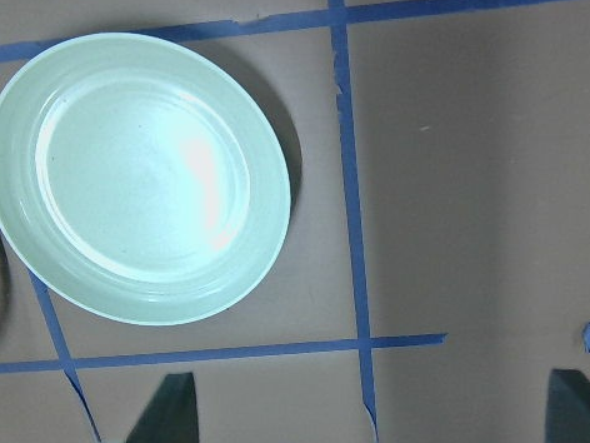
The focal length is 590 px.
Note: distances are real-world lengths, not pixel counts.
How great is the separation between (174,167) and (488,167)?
207mm

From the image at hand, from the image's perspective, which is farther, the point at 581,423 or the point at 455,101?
the point at 455,101

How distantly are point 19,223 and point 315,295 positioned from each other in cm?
20.8

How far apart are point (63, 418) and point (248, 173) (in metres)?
0.278

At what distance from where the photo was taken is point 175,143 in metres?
0.386

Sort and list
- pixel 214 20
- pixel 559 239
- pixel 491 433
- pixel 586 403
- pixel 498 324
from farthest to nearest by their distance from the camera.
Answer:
pixel 491 433 → pixel 498 324 → pixel 559 239 → pixel 214 20 → pixel 586 403

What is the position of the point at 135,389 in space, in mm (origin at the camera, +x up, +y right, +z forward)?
(-136, -129, 476)

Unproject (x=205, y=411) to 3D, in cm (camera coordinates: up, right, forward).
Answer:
(-15.6, -7.3, 47.9)

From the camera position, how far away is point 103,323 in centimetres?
45.3

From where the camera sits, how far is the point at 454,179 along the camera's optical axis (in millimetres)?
386

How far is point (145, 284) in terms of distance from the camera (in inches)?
16.68

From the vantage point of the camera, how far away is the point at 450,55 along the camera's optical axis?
1.169ft

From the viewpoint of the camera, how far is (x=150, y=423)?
11.8cm

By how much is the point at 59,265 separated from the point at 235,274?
0.403 ft

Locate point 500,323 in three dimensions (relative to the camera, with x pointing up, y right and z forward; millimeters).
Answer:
(-76, 153, 426)

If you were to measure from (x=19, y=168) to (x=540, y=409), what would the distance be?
424mm

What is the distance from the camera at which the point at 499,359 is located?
0.438m

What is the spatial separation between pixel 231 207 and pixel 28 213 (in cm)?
13.7

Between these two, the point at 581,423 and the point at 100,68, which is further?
the point at 100,68

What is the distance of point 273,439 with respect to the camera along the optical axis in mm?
486

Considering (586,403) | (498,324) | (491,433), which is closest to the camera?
(586,403)

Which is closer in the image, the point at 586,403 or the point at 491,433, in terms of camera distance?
the point at 586,403

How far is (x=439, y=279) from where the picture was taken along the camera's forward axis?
0.416 m
